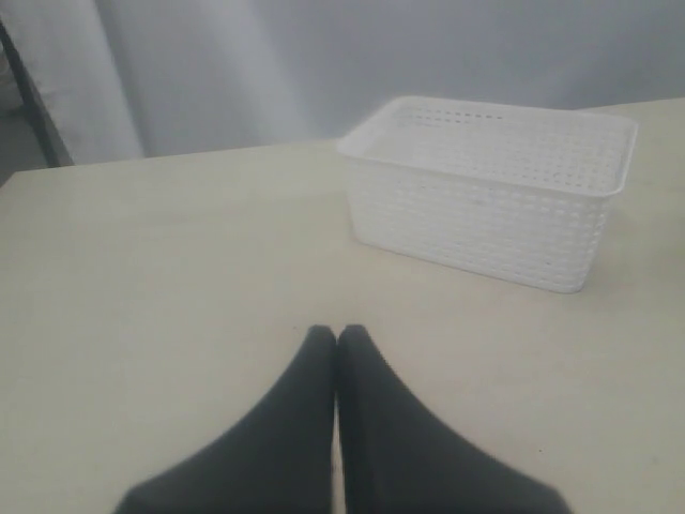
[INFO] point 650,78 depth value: 31.8 inches
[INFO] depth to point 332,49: 28.6 inches
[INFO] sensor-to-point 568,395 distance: 11.5 inches
